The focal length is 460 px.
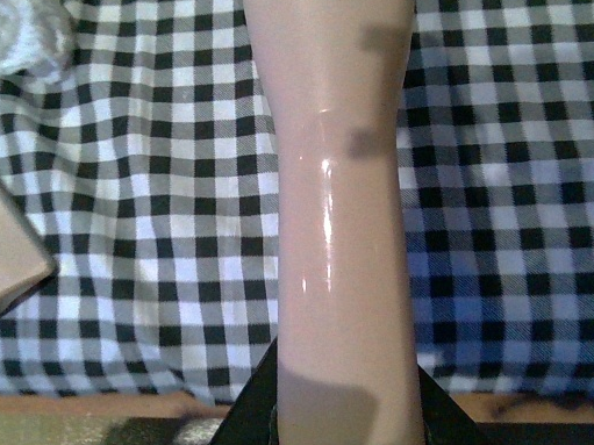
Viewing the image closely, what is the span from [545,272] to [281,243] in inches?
6.36

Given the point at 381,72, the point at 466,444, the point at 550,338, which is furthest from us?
the point at 550,338

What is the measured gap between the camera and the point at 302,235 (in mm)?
80

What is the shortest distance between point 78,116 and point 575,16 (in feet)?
0.803

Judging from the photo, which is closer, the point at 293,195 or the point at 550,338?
the point at 293,195

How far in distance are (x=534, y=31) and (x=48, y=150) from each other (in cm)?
24.1

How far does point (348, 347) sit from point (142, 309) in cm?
15.9

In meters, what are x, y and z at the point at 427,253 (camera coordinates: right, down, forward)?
(0.058, 0.014, 0.205)

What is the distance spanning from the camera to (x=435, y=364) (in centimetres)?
20.3

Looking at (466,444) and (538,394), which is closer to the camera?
(466,444)

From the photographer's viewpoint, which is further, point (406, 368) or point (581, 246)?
point (581, 246)

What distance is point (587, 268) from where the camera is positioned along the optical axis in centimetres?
19.8

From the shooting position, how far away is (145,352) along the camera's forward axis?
0.208m

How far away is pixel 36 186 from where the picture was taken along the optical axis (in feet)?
0.733

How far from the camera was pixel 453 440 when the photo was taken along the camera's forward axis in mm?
69

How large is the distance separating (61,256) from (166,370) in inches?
2.88

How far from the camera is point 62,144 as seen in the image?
23.0 cm

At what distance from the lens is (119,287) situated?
0.209m

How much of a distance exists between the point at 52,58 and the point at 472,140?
0.209m

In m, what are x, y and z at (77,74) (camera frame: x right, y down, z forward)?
(-0.113, -0.075, 0.239)

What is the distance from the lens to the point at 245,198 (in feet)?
0.710

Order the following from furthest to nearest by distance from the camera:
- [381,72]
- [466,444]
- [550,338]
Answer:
[550,338]
[381,72]
[466,444]

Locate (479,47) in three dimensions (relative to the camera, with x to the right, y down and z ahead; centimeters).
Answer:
(8.6, -8.3, 22.3)
